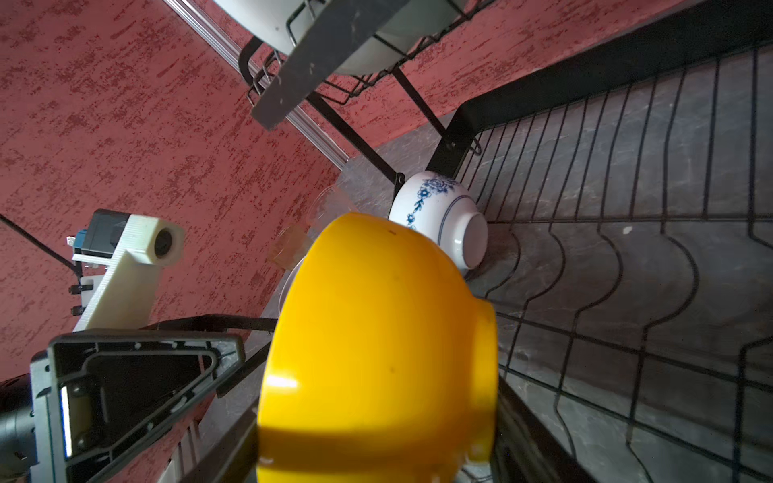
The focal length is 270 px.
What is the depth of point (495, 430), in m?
0.077
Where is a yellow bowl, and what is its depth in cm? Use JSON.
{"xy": [377, 406], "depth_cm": 6.8}
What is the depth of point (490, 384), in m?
0.078
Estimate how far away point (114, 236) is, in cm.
18.4
